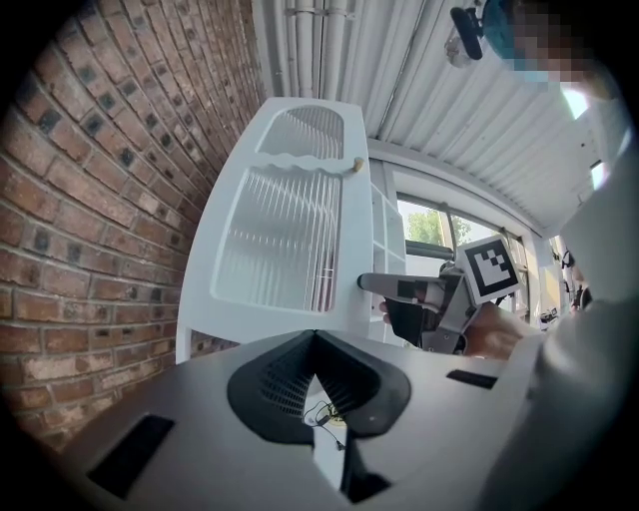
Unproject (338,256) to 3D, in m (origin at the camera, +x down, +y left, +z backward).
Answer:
(0.005, -0.031, -0.218)

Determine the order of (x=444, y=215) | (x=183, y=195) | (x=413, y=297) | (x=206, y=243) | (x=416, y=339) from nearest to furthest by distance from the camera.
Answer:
(x=413, y=297) < (x=416, y=339) < (x=206, y=243) < (x=183, y=195) < (x=444, y=215)

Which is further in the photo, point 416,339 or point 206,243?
point 206,243

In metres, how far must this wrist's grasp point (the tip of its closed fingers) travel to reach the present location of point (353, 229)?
0.154

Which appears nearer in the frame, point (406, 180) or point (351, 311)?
point (351, 311)

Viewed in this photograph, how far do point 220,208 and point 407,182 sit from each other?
1883mm

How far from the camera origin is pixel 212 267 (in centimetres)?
20.0

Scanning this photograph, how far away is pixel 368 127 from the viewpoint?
1.228 metres

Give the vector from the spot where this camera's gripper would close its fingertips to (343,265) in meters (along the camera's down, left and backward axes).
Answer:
(-0.035, -0.031, -0.109)

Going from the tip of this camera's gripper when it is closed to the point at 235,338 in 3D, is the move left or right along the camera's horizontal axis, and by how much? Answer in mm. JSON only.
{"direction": "left", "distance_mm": 118}

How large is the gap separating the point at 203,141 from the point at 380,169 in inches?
60.05

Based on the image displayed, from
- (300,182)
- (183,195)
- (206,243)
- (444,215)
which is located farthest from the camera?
(444,215)

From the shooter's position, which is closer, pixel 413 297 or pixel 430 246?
pixel 413 297

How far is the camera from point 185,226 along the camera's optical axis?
16.48 inches

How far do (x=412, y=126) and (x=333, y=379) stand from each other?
193.5cm

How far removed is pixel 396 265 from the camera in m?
0.856

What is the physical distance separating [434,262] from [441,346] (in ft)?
6.095

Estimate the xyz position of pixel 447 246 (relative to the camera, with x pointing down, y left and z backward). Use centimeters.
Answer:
(-9.4, -160.4, -152.1)

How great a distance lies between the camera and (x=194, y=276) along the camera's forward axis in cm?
19.1

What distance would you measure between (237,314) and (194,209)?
500 mm

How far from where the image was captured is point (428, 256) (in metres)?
1.496

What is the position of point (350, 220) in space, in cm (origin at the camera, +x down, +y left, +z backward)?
(-5.2, -5.1, -22.8)

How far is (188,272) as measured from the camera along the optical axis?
192 mm

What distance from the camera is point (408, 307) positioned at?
19.0cm

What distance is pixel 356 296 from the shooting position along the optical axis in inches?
8.33

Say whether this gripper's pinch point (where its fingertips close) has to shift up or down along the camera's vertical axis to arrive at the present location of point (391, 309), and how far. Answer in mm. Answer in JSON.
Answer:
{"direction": "down", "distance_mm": 31}

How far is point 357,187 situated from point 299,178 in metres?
0.107
